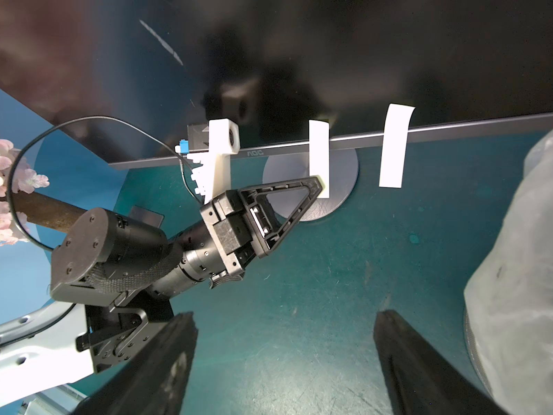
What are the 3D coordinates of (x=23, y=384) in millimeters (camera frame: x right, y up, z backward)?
(-219, -142, -211)

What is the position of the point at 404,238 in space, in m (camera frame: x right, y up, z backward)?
(0.203, -0.045, -0.368)

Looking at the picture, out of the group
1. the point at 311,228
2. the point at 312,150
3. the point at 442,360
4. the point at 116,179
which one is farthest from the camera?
the point at 116,179

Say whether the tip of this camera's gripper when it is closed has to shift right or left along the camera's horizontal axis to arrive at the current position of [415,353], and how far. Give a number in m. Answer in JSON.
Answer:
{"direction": "right", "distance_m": 0.038}

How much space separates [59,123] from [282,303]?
16.67 inches

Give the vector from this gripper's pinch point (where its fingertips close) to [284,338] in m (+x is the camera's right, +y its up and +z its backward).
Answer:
(0.011, -0.155, -0.295)

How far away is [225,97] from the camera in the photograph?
0.230 meters

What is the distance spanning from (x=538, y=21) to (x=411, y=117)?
0.085 meters

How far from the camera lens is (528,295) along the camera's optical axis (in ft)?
0.325

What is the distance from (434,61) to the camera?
0.533 feet

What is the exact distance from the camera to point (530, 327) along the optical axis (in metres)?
0.096

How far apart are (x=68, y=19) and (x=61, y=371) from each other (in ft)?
0.946

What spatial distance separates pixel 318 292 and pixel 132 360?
351 millimetres

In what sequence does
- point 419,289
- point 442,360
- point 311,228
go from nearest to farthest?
point 442,360 → point 419,289 → point 311,228

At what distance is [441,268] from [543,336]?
0.280 m

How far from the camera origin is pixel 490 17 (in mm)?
135

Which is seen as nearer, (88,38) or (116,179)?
(88,38)

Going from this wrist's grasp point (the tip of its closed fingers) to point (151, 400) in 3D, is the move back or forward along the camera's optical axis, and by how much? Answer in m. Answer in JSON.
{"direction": "back", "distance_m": 0.020}

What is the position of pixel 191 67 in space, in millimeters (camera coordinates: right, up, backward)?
(-77, 120, -209)

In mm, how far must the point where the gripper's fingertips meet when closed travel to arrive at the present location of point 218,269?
154

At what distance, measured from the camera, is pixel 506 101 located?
0.174m

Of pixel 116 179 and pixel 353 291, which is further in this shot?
pixel 116 179

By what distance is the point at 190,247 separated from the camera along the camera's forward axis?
239 millimetres

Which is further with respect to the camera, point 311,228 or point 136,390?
point 311,228

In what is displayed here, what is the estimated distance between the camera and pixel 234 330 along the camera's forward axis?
433mm

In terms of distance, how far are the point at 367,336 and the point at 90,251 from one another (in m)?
0.353

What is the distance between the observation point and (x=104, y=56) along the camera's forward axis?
21.6cm
